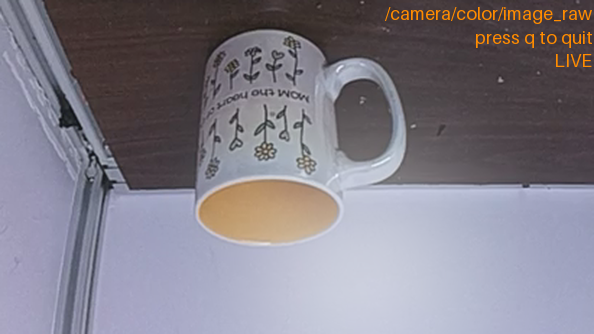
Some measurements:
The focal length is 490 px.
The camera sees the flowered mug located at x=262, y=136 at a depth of 0.259 meters.
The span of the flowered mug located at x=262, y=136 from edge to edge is 0.120 meters.
